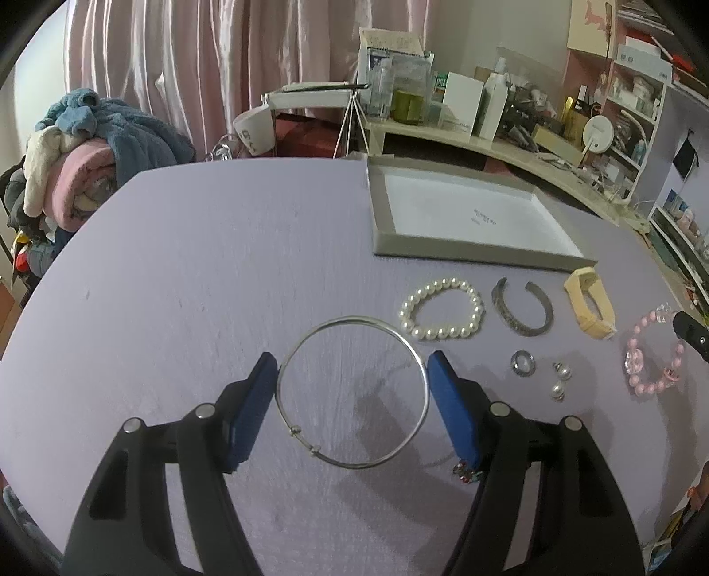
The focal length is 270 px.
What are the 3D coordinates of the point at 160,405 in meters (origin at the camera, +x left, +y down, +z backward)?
(0.131, 0.079, -0.138)

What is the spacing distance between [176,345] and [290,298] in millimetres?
99

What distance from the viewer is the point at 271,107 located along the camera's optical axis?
0.522 metres

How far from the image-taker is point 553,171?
24.26 inches

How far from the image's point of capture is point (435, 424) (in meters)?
0.150

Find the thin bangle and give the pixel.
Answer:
(355,390)

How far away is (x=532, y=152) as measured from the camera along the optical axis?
71.4 cm

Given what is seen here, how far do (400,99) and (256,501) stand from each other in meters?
0.806

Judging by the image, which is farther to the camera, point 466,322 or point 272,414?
point 466,322

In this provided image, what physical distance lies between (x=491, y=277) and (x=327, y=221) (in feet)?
0.580

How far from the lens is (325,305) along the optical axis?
0.207 m

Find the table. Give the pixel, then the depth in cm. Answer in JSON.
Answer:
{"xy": [186, 248], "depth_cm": 24.0}

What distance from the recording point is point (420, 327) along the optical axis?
0.193m

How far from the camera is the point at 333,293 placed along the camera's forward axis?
0.705ft

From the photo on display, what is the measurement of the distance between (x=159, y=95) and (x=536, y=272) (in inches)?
52.82

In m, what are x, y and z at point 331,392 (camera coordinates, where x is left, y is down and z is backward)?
(0.014, 0.064, -0.161)

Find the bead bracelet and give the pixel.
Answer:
(652, 355)

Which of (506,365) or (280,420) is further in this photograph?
(506,365)

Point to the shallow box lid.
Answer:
(381,213)

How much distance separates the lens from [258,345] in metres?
0.179

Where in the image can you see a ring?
[523, 363]

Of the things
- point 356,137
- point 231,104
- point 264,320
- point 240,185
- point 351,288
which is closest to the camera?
point 264,320
